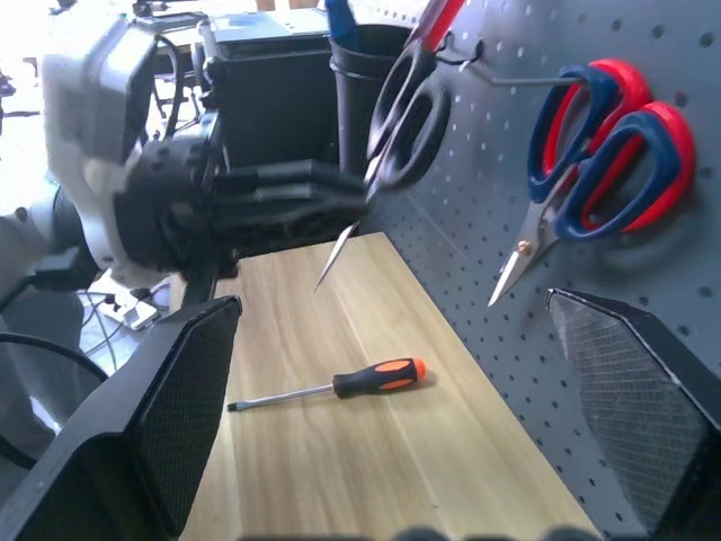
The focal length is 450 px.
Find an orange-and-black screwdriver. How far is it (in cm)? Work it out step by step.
Location: (386, 377)
Opposite edges: (236, 411), (425, 367)
Span in pixels = sqrt((425 - 236)^2 + (411 - 367)^2) = 194 px
True span: about 17.4 cm
Depth = focal length * true span / span in pixels = 450 * 17.4 / 194 = 40.4 cm
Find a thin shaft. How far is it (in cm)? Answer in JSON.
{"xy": [243, 405], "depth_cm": 39.7}
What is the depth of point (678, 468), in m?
0.06
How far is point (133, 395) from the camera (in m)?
0.07
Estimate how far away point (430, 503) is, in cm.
33.0
